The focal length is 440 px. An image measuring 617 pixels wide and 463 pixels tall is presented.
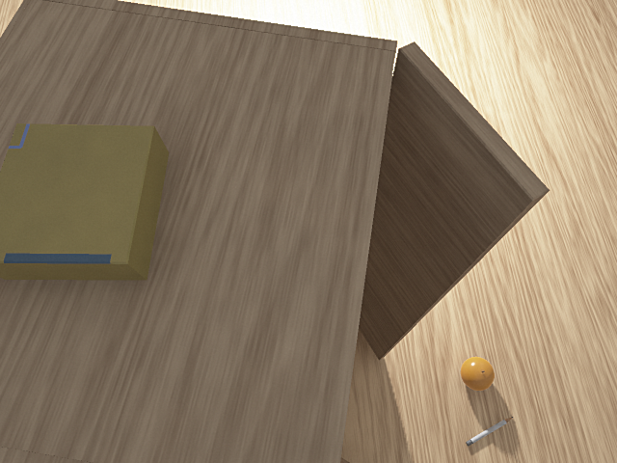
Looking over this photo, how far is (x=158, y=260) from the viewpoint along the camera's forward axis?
24.5cm

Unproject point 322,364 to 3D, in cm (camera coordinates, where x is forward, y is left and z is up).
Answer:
(22.1, -0.7, -6.7)

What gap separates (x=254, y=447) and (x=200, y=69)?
0.761 feet

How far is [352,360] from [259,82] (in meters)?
0.187

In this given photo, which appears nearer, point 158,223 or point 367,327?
point 158,223

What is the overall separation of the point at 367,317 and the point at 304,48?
59.8cm

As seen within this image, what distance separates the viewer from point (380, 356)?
0.890 meters

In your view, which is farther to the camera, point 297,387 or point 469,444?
point 469,444

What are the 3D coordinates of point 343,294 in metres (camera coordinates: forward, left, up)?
(0.235, -0.019, -0.034)

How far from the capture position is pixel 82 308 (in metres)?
0.236

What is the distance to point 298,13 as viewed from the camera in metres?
1.333

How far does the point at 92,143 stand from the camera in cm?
24.4

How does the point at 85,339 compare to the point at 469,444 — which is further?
the point at 469,444

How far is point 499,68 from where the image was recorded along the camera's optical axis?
1239mm

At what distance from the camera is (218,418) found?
21.3 centimetres

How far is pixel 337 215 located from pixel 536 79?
4.042 ft

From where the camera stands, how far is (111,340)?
0.229 metres
